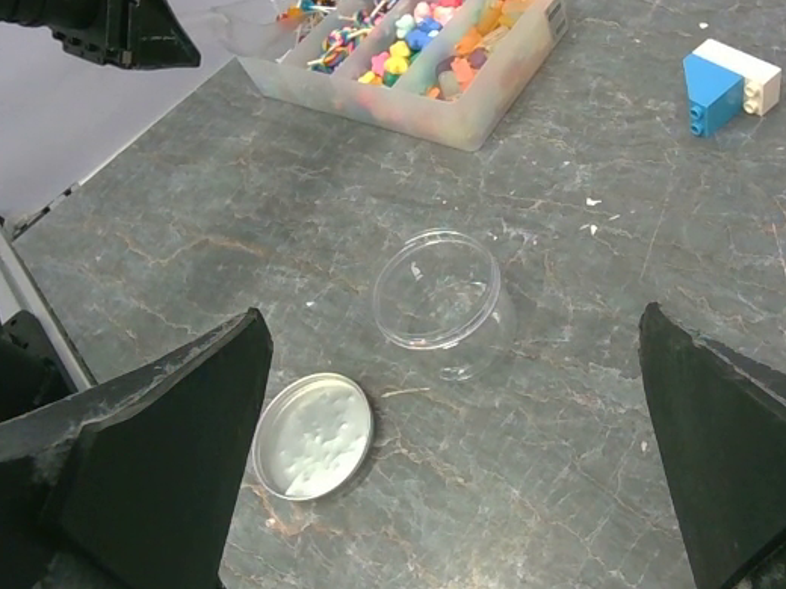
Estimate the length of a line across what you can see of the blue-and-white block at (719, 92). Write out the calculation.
Physical size ≈ 3.9 cm
Endpoints: (689, 97), (743, 90)
Size in pixels = √((743 − 689)² + (97 − 90)²) = 54 px
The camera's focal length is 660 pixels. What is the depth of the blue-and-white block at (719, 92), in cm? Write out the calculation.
Distance = focal length × physical size / size in pixels = 660 × 3.9 / 54 = 47.7 cm
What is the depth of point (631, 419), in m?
0.377
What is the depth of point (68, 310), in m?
0.590
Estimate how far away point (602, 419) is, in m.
0.382
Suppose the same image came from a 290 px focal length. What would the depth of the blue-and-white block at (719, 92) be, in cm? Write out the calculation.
Distance = focal length × physical size / size in pixels = 290 × 3.9 / 54 = 20.9 cm
